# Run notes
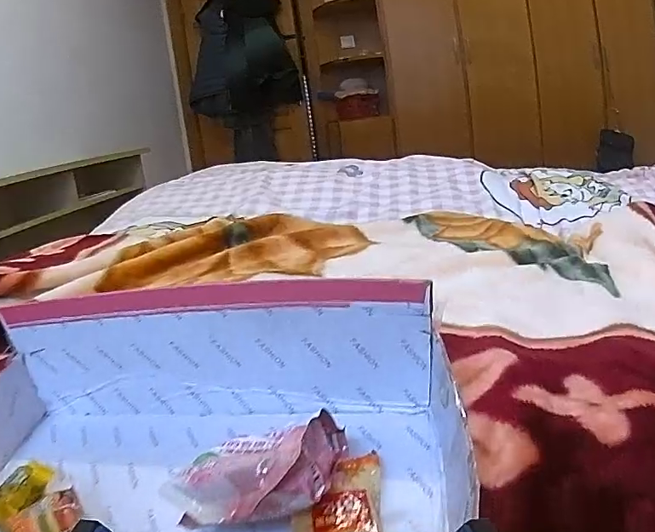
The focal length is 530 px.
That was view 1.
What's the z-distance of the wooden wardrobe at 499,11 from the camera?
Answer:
2.53 m.
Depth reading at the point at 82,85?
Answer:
2.38 m.
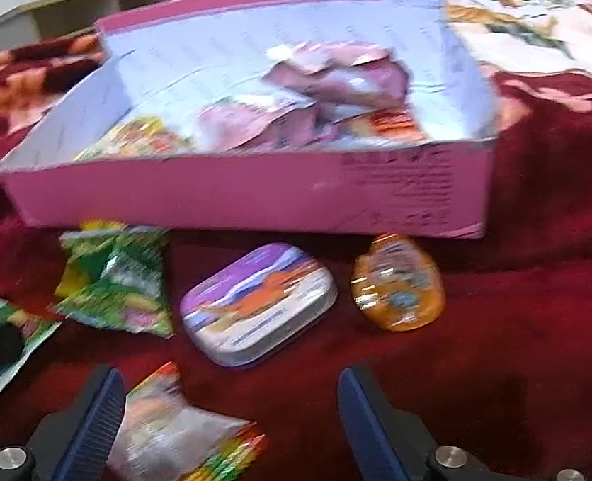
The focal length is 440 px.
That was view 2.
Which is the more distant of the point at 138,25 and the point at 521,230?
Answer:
The point at 138,25.
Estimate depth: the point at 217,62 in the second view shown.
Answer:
0.32 m.
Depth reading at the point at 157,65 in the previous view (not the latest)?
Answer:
3.18 m.
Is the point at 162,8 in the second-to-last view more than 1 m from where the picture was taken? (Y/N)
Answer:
Y.
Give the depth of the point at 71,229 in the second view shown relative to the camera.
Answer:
0.25 m.
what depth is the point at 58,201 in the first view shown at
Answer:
1.74 m.
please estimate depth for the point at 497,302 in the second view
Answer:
0.17 m.
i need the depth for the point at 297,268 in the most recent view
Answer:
0.19 m.
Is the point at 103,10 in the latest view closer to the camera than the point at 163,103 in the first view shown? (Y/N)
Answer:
Y.
